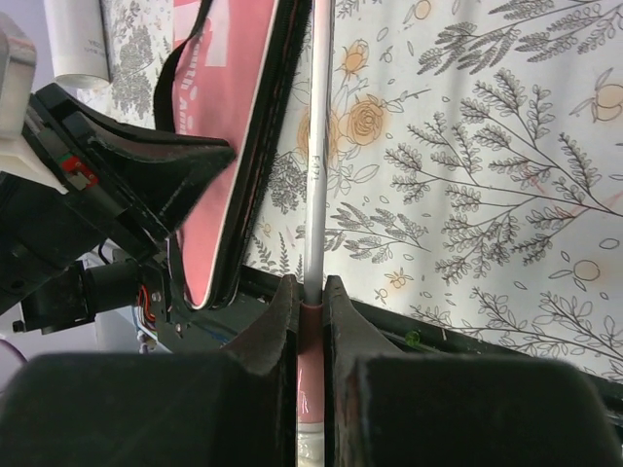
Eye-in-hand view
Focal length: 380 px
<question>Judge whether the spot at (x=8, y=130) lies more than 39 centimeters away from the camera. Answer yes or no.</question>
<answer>no</answer>
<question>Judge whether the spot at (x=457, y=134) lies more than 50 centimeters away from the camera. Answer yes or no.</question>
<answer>no</answer>
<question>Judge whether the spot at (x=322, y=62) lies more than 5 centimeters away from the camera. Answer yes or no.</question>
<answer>yes</answer>
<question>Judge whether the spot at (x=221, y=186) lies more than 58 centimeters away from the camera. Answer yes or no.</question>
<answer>no</answer>
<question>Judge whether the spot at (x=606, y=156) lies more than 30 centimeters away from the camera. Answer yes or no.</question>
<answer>no</answer>
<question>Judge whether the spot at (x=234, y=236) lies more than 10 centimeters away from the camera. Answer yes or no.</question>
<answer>yes</answer>
